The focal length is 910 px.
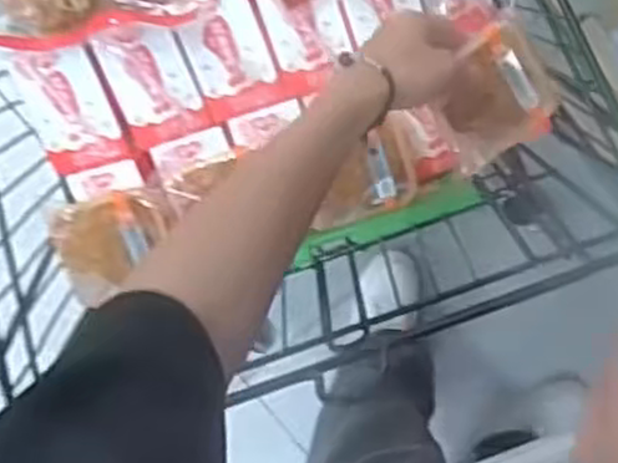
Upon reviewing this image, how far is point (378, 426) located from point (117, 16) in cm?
41.8

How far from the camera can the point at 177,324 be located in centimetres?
42.3

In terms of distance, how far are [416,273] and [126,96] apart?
707 mm

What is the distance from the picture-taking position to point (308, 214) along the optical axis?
535mm

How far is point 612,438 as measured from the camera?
0.506 m

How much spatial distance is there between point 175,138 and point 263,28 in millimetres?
122

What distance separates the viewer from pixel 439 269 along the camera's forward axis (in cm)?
138.3

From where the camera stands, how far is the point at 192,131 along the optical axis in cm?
79.5

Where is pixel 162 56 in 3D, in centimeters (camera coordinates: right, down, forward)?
(-11.5, -14.3, 76.1)

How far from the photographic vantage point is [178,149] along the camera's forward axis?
2.589ft

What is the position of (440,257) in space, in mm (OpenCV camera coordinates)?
(203, 39, 1383)

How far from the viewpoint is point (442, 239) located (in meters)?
1.382

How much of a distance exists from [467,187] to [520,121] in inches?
3.09

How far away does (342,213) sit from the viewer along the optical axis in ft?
2.535

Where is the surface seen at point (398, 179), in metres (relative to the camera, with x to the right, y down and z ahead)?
(0.077, -0.044, 0.767)

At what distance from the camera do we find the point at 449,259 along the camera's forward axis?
138.0 centimetres
